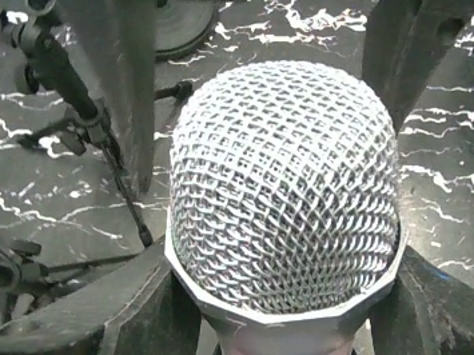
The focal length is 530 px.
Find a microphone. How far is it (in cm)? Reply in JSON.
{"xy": [285, 244], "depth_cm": 9.2}
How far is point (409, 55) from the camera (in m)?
0.164
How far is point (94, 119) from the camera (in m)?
0.399
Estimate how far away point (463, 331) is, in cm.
7.2
